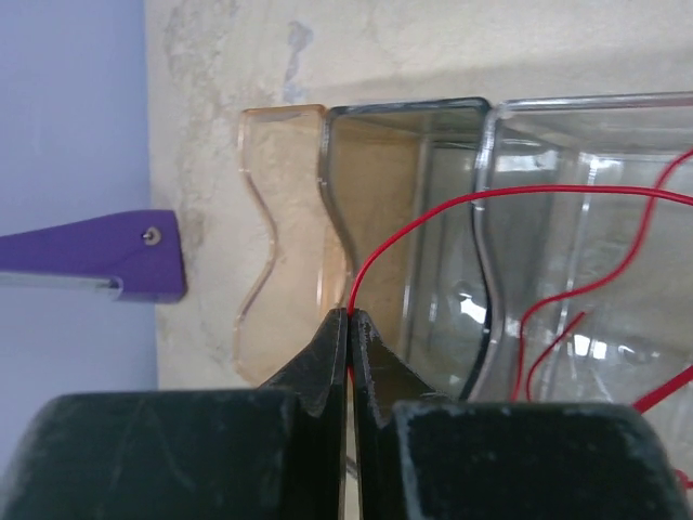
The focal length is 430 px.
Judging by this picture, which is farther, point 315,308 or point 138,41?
point 138,41

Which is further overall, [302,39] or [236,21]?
[236,21]

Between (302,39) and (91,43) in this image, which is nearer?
(302,39)

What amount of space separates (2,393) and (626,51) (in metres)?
0.74

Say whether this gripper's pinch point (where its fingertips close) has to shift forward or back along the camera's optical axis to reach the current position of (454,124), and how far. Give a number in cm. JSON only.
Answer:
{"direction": "forward", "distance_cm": 2.0}

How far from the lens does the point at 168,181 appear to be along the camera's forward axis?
20.65 inches

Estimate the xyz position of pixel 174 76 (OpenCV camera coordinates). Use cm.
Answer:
(-20.5, -21.6, 48.0)

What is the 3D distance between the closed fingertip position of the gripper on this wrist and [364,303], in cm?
7.7

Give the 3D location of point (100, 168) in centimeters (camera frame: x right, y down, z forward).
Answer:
(-35.6, -13.7, 58.8)

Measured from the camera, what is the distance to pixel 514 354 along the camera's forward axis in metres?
0.20

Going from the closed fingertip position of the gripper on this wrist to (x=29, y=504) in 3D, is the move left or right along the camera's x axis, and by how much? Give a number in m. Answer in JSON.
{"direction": "left", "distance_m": 0.021}

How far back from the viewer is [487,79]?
196mm

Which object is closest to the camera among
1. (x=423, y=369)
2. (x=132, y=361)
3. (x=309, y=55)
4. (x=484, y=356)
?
(x=484, y=356)

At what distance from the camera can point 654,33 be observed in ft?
0.48

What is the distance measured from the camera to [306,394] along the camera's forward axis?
0.245 feet

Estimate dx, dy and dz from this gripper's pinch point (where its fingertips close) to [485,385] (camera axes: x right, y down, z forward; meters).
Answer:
(0.051, 0.027, 0.013)

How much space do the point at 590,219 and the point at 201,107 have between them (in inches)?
15.44

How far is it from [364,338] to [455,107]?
7.9 centimetres

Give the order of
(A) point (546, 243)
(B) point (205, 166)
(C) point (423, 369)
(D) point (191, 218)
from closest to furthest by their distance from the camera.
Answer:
(A) point (546, 243)
(C) point (423, 369)
(B) point (205, 166)
(D) point (191, 218)

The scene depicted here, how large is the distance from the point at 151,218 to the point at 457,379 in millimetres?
413

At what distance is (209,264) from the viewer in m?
0.45

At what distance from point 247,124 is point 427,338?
0.16 metres

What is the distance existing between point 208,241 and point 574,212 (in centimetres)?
36.8

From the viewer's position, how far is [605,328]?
0.17m

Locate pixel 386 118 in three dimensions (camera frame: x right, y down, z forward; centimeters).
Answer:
(1.3, -6.0, 17.2)

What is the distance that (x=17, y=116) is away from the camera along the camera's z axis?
522 mm

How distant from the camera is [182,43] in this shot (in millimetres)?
455
